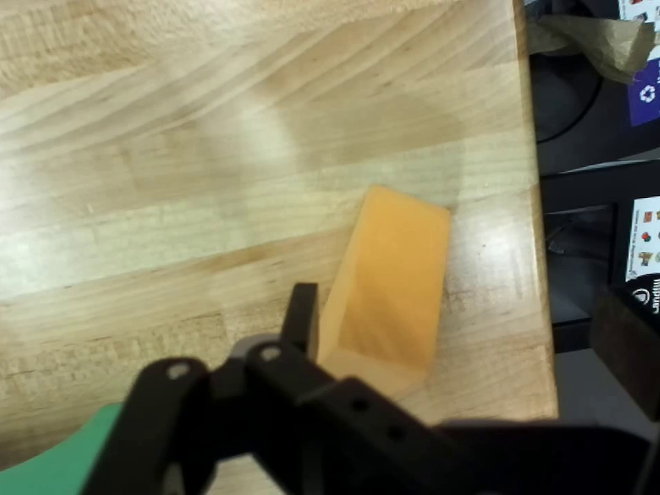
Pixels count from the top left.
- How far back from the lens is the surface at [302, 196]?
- 0.220 m
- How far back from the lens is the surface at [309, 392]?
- 0.096 m
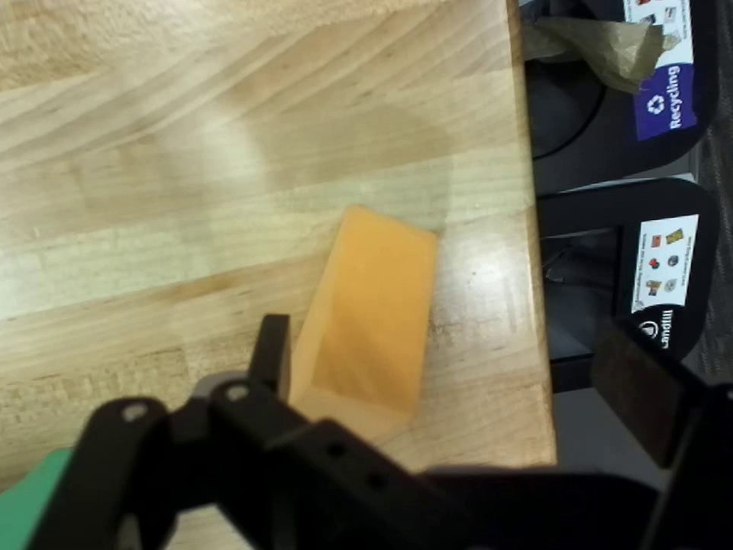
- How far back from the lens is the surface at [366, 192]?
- 0.219 m
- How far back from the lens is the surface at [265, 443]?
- 0.094 m
